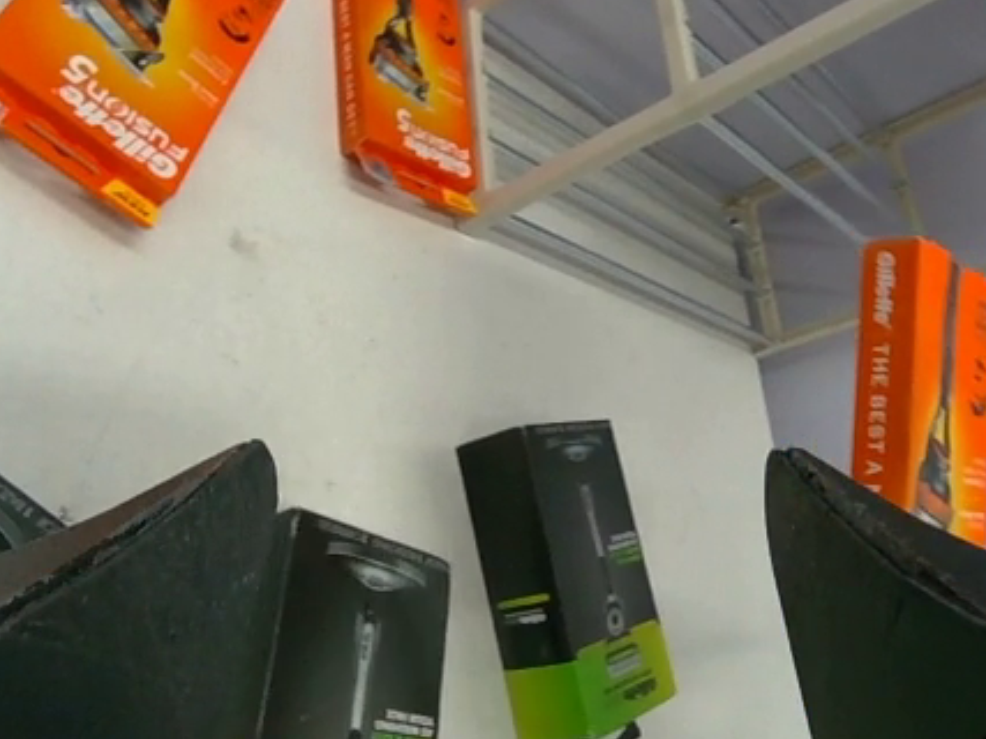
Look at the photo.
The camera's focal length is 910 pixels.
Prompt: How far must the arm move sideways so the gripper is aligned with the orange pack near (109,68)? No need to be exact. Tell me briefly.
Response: About 21 cm to the left, I think.

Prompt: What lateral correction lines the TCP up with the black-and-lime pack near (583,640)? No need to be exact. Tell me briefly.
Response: From here, 2 cm to the right.

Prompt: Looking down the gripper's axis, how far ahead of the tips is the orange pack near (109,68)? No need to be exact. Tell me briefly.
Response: Approx. 29 cm.

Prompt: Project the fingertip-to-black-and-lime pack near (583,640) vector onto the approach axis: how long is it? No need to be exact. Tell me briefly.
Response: It's 12 cm.

